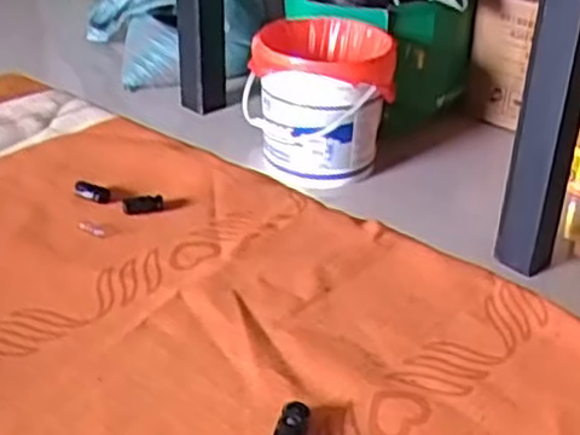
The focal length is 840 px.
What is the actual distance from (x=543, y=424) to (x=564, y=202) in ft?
4.190

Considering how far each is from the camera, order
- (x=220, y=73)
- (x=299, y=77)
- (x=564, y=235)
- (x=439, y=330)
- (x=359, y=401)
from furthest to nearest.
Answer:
(x=220, y=73), (x=564, y=235), (x=299, y=77), (x=439, y=330), (x=359, y=401)

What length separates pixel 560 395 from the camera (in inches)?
16.72

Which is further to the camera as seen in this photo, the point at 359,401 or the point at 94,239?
the point at 94,239

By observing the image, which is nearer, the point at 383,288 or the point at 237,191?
the point at 383,288

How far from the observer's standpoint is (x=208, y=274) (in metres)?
0.505

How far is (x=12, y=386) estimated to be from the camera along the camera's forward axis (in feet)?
1.380

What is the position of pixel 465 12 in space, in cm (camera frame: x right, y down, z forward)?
(36.6, -42.7, 173.3)

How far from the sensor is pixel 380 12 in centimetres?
168.2

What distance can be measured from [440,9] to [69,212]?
1254mm

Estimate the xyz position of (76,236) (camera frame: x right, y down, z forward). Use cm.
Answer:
(-13.6, 1.2, 54.1)

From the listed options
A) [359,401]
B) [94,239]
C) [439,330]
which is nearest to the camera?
[359,401]

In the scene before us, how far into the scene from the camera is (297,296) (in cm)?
48.7

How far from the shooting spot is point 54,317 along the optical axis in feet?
1.541

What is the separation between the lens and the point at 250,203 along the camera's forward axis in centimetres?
57.7

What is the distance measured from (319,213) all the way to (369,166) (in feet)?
3.714

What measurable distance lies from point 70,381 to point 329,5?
1.373 meters

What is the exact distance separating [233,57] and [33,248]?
1.373 meters

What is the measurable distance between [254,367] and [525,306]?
6.53 inches

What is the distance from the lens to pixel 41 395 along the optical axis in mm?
414

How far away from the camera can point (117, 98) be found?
2088 mm

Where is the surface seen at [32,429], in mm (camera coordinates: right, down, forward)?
(-120, 99, 394)

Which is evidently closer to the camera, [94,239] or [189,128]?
[94,239]
